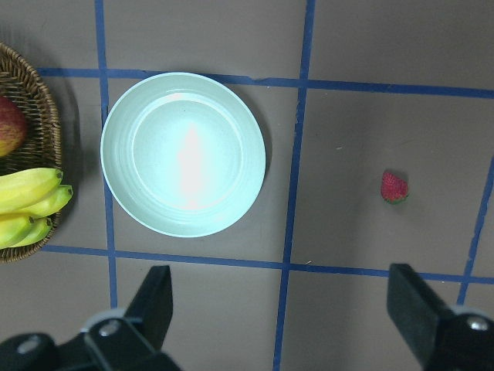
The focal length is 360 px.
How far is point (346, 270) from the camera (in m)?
0.48
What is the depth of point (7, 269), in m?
0.51
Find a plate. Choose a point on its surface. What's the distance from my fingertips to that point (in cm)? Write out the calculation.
Where the fingertips would meet: pixel (279, 272), depth ≈ 15.9 cm
Plate: pixel (184, 154), depth ≈ 44.3 cm
Forward = object depth - fingertip depth = 44.3 - 15.9 = 28.4 cm
Right of the fingertips ≈ -9.6 cm
Down from the fingertips ≈ -7.5 cm
Total distance = √(forward² + right² + down²) = √(28.4² + (-9.6)² + (-7.5)²) = 30.9 cm
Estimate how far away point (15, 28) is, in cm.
42.0
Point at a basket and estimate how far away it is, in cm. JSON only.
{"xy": [21, 84], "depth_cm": 43.1}
